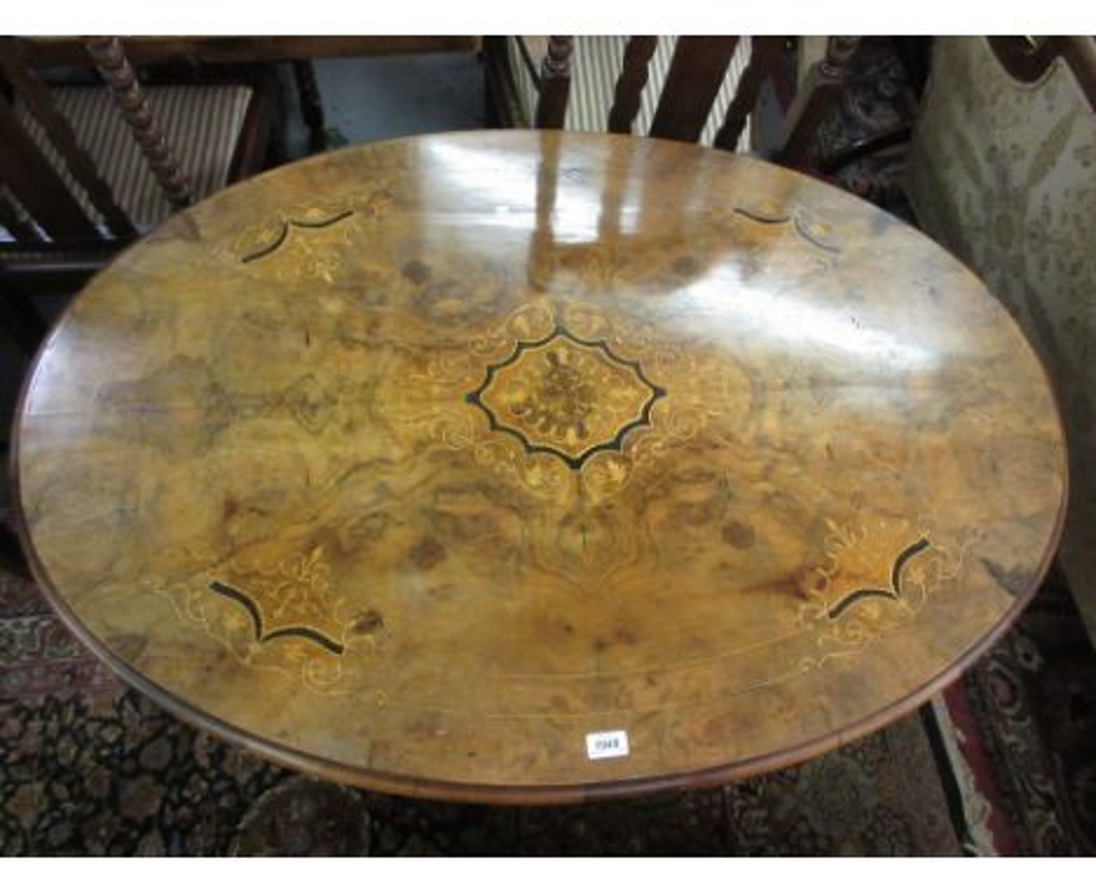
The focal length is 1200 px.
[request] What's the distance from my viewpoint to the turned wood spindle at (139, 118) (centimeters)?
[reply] 173.0 centimeters
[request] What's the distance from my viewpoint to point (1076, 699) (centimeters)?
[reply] 197.0 centimeters
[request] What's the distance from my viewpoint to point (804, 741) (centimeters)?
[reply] 125.9 centimeters
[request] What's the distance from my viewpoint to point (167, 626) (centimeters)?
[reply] 128.1 centimeters
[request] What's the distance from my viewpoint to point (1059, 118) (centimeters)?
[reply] 186.6 centimeters
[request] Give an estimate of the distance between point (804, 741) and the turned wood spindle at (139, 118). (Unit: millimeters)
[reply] 1257 millimeters
